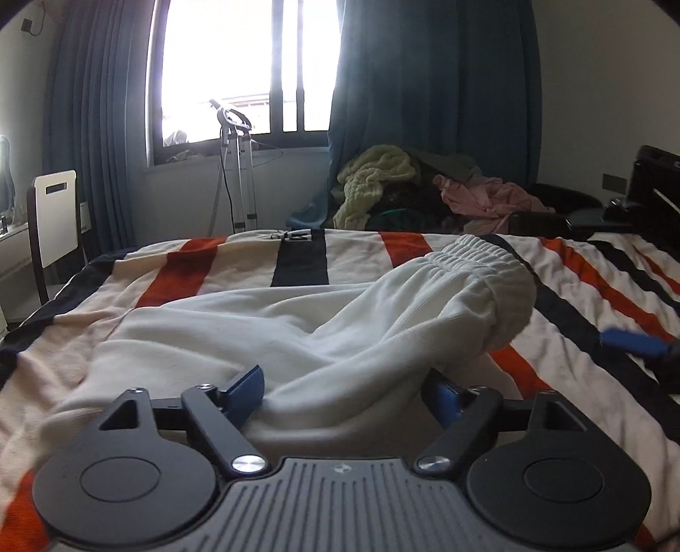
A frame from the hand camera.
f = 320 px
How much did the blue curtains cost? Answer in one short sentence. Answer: I can't tell the price of the curtains from a photo.
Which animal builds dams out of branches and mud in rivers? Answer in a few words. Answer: The beaver.
I want to know how far the striped bed cover near (574, 272) is from the point at (281, 253). Reply in plain English. Answer: 0.63 m or so.
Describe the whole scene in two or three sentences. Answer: A black gripper is in front of a bed with a striped cover, where a white garment is bunched up. Behind the bed are a bright window with blue curtains, a pile of clothes or fabric, and a stand with a device on top. A light-coloured chair stands on the left.
What distance separates the point at (281, 253) from the camera? Reply in plain English. Answer: Roughly 0.60 m from the viewpoint.
What margin of depth does the point at (208, 94) have over the striped bed cover near (574, 272)? Reply in plain English. Answer: by 0.96 m
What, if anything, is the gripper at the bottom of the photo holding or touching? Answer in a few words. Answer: Seemingly a white piece of cloth.
